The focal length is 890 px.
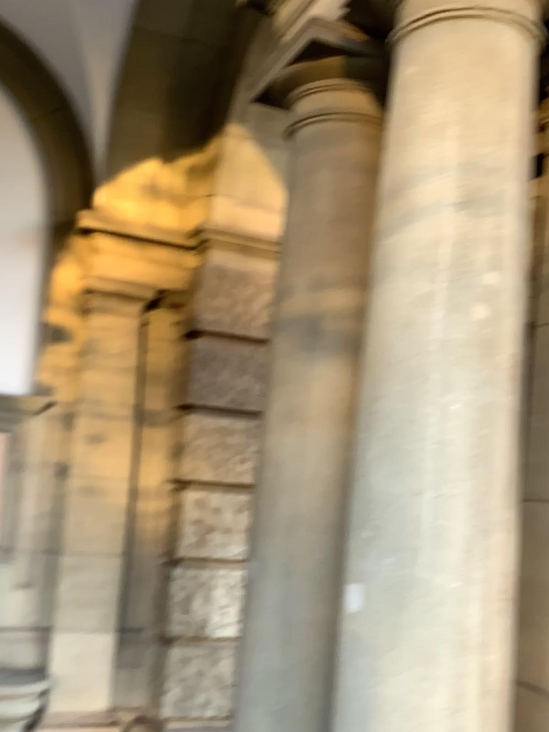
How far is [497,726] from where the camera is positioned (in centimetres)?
192

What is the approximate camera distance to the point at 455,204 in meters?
2.08

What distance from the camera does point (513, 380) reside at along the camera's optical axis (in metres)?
2.07

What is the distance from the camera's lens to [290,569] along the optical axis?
2573mm

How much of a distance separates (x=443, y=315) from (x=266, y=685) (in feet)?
4.02

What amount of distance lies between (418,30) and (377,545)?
1.26 metres

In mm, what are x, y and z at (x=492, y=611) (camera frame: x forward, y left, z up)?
(1940, -488, -547)

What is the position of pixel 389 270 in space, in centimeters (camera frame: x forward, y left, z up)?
(215, -28, 23)

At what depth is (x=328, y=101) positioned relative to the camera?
9.24ft

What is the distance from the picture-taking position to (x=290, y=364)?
8.91 feet

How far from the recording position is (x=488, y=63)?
6.99 feet

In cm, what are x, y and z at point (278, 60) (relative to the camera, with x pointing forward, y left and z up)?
(298, -2, 100)

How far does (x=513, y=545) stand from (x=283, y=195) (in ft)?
4.54

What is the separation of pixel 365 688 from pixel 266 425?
3.18 ft

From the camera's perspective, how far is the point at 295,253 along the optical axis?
2785 millimetres

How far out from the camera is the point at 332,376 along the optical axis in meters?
2.64
